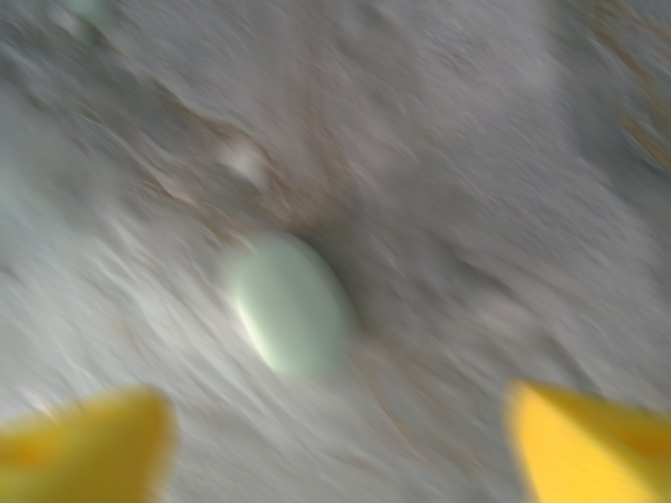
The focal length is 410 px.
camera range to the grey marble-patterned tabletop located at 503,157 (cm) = 15.8
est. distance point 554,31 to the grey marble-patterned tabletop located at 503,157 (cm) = 4.9
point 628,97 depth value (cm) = 14.5
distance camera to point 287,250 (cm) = 16.0
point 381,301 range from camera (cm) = 17.6
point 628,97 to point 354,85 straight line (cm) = 10.3
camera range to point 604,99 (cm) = 14.7
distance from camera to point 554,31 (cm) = 15.1
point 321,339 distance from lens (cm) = 15.8
